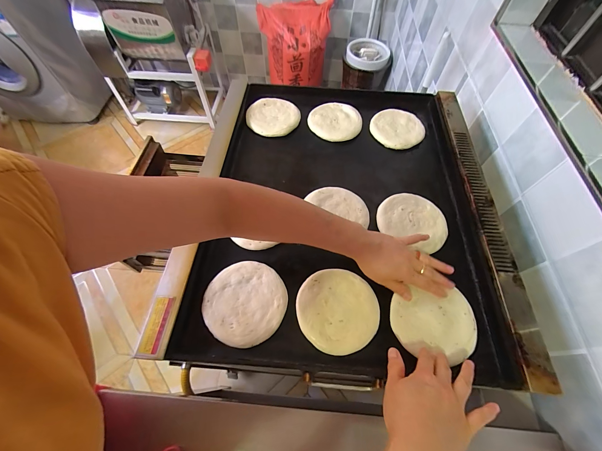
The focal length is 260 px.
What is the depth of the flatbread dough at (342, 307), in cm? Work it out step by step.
Endpoints: (337, 268), (338, 356)
Physical size ≈ 14.0 cm
Apparent size = √((338 - 337)² + (356 - 268)²) = 88 px
Depth = focal length · physical size / apparent size = 260 · 14.0 / 88 = 41.4 cm
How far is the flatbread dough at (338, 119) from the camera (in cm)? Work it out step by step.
Endpoints: (307, 122), (362, 122)
Physical size ≈ 13.6 cm
Apparent size = 362 - 307 = 55 px
Depth = focal length · physical size / apparent size = 260 · 13.6 / 55 = 64.3 cm
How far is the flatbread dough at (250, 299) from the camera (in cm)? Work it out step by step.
Endpoints: (245, 260), (245, 348)
Physical size ≈ 14.1 cm
Apparent size = 348 - 260 = 88 px
Depth = focal length · physical size / apparent size = 260 · 14.1 / 88 = 41.7 cm
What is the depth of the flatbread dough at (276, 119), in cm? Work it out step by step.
Endpoints: (245, 117), (300, 117)
Physical size ≈ 13.6 cm
Apparent size = 300 - 245 = 55 px
Depth = focal length · physical size / apparent size = 260 · 13.6 / 55 = 64.3 cm
